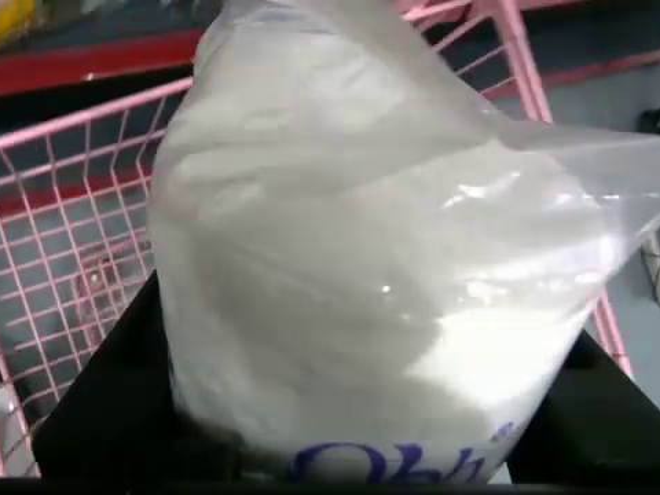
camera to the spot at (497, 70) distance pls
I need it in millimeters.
1042 mm.
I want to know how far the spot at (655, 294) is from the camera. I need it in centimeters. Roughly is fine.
141 cm.
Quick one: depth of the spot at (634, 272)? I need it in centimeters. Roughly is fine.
141 cm.
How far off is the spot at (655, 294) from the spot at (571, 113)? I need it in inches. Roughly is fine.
24 in.
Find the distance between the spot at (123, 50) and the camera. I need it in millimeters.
517 mm.
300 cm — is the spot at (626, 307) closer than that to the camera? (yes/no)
Yes.
